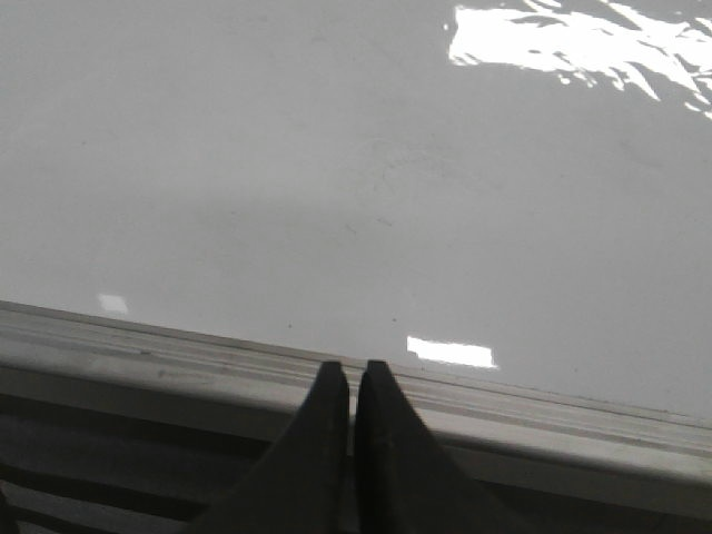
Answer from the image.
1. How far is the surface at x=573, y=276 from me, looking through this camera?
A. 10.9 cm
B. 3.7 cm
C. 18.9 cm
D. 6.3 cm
C
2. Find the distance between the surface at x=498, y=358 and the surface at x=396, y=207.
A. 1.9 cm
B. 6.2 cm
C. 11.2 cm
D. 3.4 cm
B
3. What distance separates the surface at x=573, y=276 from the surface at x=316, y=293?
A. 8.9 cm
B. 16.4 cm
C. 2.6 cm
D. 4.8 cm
A
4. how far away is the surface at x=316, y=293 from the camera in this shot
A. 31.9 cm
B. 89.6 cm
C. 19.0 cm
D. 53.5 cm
C
